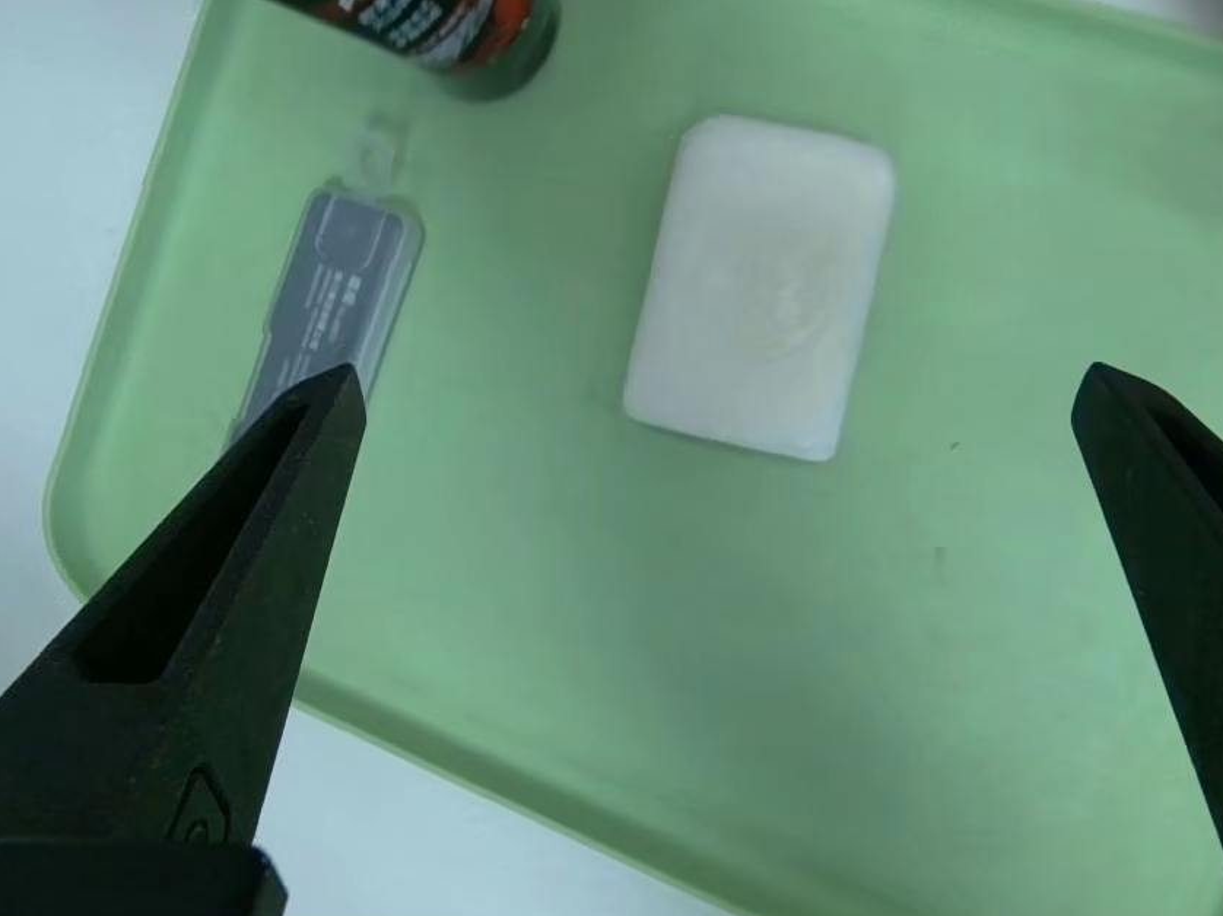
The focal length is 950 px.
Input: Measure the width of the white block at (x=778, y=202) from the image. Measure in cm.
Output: 5.8 cm
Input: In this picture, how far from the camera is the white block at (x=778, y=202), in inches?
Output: 9.8 in
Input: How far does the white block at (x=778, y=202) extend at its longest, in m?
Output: 0.085 m
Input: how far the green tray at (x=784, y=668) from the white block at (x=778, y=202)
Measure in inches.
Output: 5.2 in
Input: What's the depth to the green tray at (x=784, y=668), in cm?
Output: 27.5 cm
